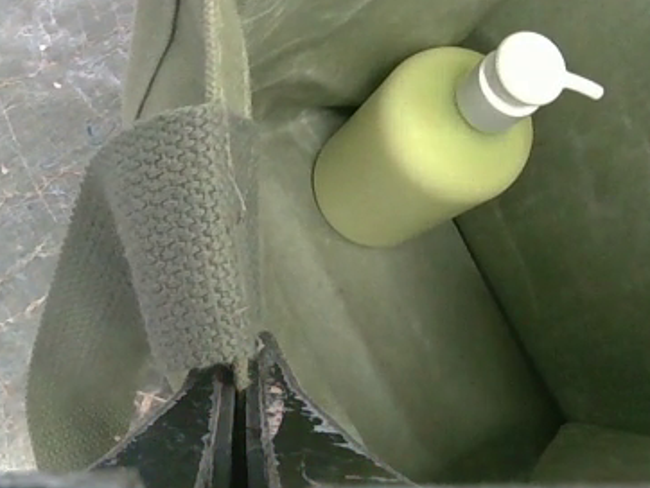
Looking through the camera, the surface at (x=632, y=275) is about 32.0 cm away.
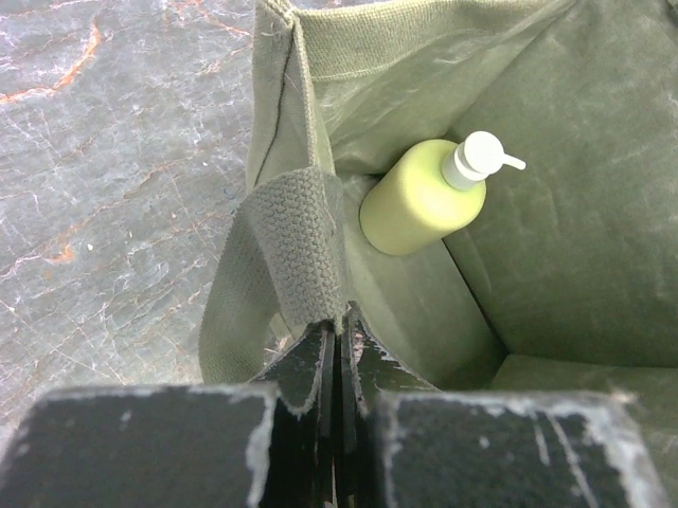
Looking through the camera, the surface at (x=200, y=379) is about 34.9 cm away.
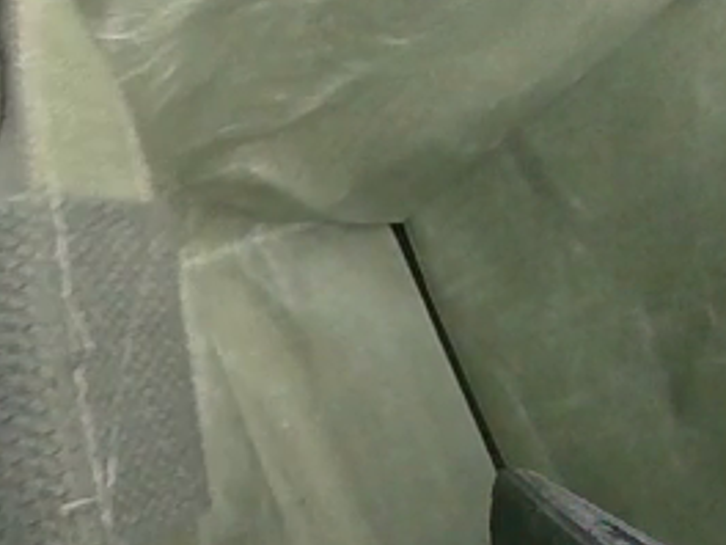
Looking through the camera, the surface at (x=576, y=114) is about 33.3 cm away.
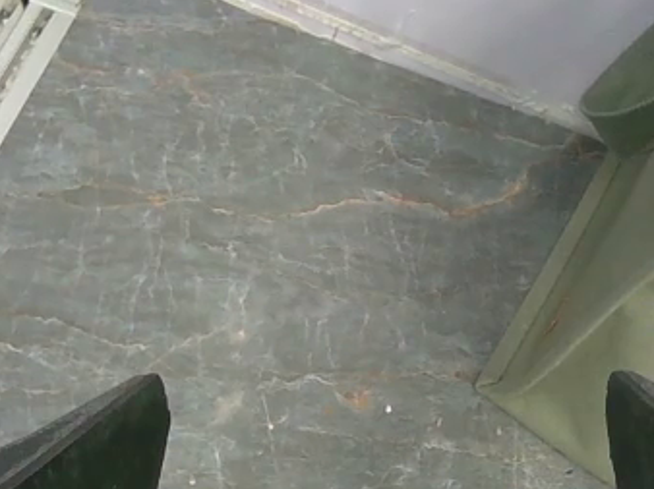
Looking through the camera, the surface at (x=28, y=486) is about 9.8 cm away.
